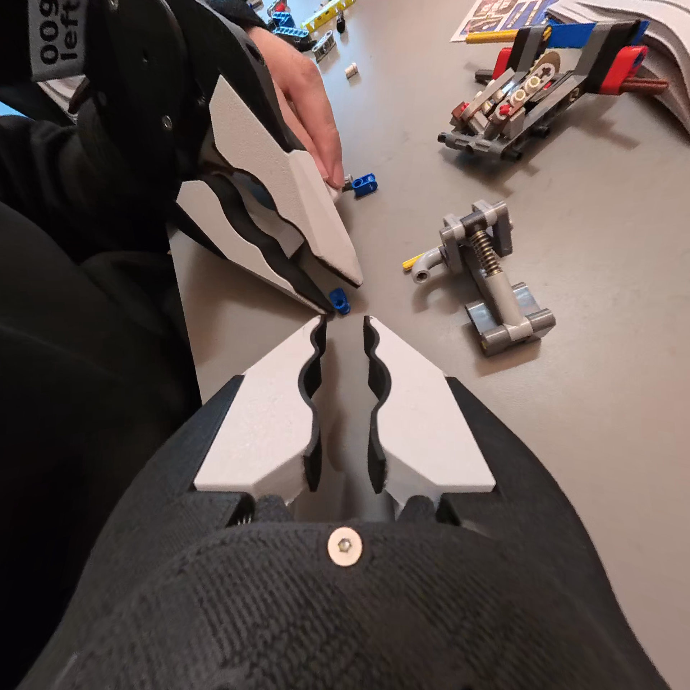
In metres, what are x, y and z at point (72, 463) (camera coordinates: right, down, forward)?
(-0.155, 0.067, 0.164)

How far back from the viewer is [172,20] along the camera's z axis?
0.371ft

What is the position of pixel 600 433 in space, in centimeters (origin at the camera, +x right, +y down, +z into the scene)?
(9.6, 3.3, 10.9)

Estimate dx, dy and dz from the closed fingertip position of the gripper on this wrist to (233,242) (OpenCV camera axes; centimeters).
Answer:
(-6.1, -4.1, 0.4)

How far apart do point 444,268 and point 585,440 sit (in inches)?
3.78

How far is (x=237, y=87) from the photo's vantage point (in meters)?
0.12

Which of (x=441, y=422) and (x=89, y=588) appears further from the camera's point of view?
(x=441, y=422)

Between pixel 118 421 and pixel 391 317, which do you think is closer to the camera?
pixel 391 317

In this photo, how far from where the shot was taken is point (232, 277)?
0.708ft

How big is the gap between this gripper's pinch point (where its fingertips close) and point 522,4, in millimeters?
238

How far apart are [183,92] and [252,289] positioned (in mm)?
106

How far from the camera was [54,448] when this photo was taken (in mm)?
161

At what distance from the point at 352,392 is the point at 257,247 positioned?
91 mm

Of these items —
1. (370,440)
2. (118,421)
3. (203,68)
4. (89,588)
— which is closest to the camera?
(89,588)

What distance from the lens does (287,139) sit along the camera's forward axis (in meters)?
0.12

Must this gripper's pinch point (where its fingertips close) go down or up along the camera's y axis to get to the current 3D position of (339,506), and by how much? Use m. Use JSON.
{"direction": "down", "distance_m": 0.091}

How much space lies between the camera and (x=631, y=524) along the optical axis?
0.10 meters

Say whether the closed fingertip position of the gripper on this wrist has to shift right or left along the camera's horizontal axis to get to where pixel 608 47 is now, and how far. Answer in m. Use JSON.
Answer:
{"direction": "right", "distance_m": 0.115}

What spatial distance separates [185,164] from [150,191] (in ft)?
0.11

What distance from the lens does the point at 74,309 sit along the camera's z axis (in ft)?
0.63

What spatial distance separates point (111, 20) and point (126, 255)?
177 millimetres

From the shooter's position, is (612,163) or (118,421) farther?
(118,421)

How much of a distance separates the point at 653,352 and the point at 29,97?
1.42 metres

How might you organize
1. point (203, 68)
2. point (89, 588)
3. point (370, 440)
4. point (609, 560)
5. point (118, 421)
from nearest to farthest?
point (89, 588) < point (370, 440) < point (609, 560) < point (203, 68) < point (118, 421)

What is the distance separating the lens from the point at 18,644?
137mm

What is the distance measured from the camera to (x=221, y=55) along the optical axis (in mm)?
115

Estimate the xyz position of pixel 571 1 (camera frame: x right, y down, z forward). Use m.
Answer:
(0.131, -0.198, 0.167)
